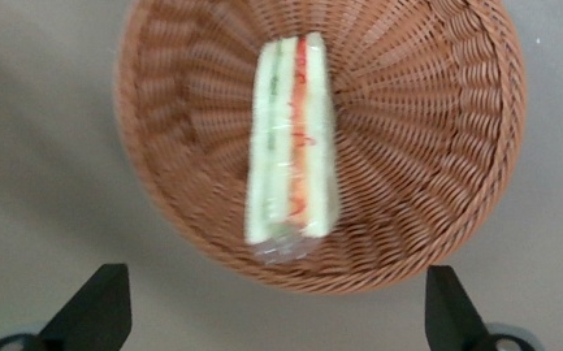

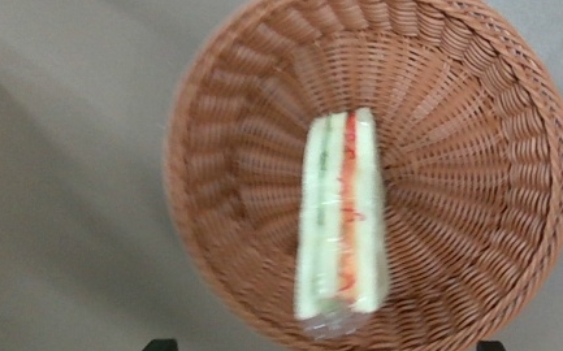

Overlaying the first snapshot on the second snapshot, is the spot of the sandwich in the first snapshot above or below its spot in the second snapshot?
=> above
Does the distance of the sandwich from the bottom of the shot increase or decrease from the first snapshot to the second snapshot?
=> decrease
